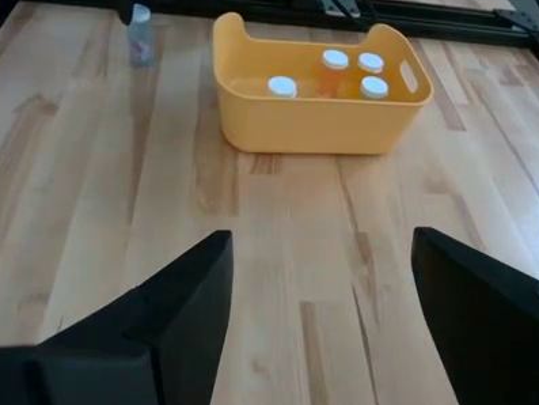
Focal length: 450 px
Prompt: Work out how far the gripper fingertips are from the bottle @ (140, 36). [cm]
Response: Approximately 43.7 centimetres.

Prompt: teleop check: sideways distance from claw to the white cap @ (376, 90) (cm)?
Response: My estimate is 7.0 centimetres right.

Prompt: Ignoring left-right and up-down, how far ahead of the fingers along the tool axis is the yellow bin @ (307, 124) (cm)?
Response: The yellow bin is 28.9 centimetres ahead.

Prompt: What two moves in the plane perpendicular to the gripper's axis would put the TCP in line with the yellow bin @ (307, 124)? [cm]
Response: It's 0.3 centimetres right and 4.0 centimetres down.

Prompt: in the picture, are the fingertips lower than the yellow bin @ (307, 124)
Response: Yes.

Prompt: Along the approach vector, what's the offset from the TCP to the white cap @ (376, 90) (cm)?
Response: The white cap @ (376, 90) is 32.8 centimetres ahead.

